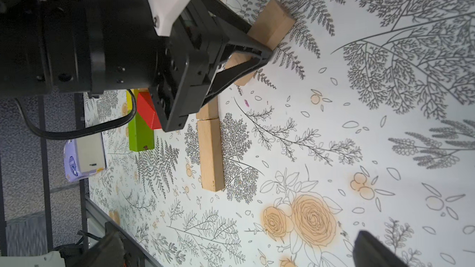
sideways move needed to align with the green block at pixel 142,138 in millimetres? A rough figure will do. Answer: left by 148 millimetres
Would a 100 millimetres advance of the TCP along its approach vector fall short of the green block at pixel 142,138? Answer: yes
